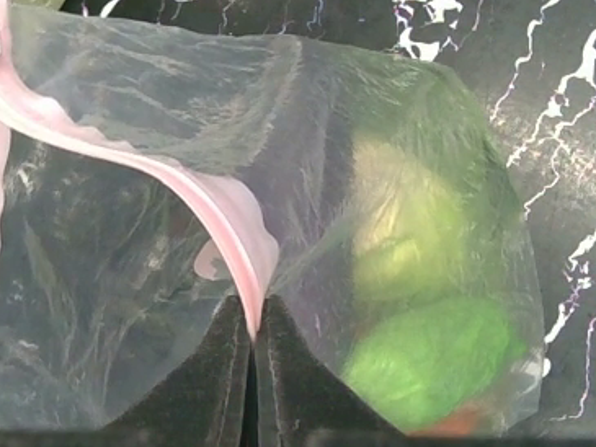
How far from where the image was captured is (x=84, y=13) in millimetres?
538

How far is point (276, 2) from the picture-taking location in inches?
19.44

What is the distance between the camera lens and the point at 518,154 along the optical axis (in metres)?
0.45

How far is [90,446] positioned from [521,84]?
0.45 meters

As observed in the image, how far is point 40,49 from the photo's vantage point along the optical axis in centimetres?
16.8

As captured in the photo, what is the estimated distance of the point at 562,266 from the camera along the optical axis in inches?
17.23

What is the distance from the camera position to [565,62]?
44.0 centimetres

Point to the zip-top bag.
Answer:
(92, 242)

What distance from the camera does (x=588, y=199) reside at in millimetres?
435

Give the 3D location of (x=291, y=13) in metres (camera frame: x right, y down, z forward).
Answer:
(-0.005, -0.146, 0.490)

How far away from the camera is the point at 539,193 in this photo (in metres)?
0.44

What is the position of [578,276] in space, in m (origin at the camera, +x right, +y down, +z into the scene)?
(0.168, 0.032, 0.435)
